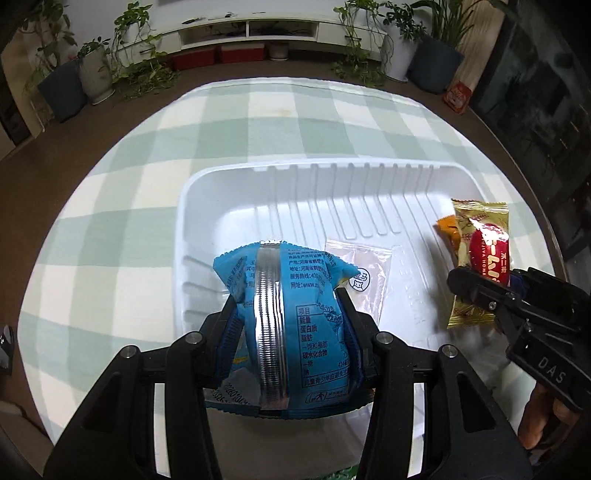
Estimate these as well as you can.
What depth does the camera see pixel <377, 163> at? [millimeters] about 161 mm
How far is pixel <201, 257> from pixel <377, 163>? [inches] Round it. about 6 in
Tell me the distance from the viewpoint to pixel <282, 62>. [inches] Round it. about 54 in
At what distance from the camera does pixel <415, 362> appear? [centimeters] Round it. about 6 cm
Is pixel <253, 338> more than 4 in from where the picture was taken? no
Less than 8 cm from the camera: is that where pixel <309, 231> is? no
